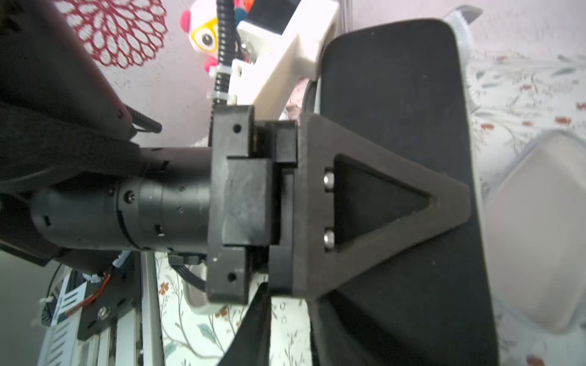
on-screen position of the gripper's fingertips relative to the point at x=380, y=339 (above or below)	above
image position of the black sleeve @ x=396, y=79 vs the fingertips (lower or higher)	higher
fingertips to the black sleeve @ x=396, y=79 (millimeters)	118
